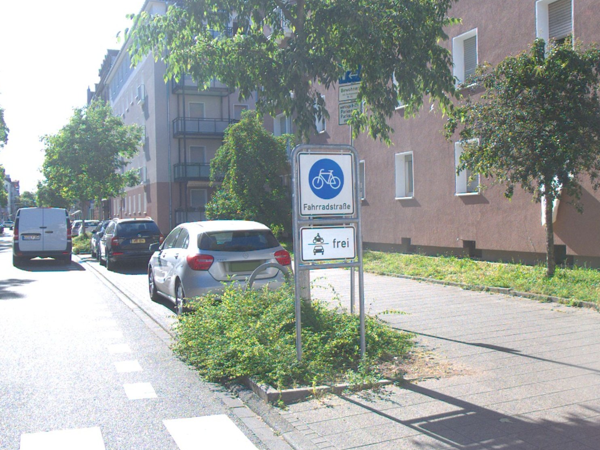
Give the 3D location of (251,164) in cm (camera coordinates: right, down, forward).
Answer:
(-190, -226, 2564)

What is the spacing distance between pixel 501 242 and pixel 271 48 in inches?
411

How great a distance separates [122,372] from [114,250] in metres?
12.8

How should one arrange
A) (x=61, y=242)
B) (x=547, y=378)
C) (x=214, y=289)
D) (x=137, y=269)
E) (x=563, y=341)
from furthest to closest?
(x=61, y=242) > (x=137, y=269) > (x=214, y=289) > (x=563, y=341) > (x=547, y=378)

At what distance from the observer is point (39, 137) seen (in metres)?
40.5

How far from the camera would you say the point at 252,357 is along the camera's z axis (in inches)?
248

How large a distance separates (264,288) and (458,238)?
10.0m

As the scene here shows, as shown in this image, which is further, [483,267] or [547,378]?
[483,267]

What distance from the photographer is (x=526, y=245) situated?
15634 millimetres

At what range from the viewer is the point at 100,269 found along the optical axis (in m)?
20.1

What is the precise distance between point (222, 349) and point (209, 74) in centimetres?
350

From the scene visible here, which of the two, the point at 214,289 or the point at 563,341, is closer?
the point at 563,341

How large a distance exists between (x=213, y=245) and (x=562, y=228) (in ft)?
28.6

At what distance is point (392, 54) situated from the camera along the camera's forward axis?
7.93 metres

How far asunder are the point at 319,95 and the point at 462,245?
12.0 metres

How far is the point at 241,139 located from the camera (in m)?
26.0

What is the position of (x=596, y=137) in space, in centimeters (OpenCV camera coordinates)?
(502, -141, 1096)

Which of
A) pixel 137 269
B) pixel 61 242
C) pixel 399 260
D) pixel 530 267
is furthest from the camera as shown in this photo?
pixel 61 242

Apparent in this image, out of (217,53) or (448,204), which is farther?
(448,204)

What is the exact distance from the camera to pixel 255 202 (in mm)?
26017

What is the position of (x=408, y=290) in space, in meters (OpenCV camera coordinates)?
(2.03, 1.16, 12.23)

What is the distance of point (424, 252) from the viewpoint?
20.1 m

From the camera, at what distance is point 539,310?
9415 mm
